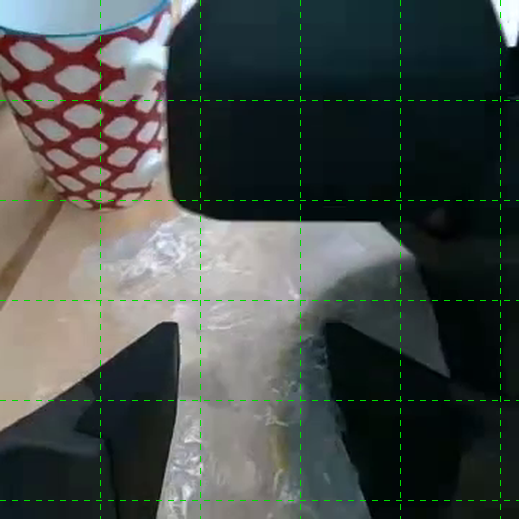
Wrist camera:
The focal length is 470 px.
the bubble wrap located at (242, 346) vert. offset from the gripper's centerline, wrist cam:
down 2 inches
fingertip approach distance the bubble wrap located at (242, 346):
3 inches
